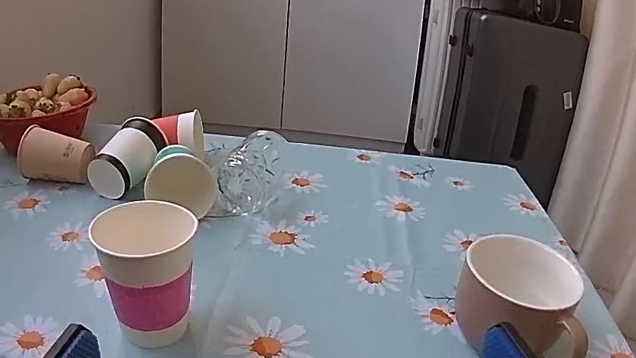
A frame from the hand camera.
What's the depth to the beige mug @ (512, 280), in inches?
15 inches
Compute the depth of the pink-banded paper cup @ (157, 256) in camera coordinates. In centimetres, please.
29 centimetres
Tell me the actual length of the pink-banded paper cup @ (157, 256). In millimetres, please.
105 millimetres
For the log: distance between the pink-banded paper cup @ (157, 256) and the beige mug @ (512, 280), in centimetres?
29 centimetres
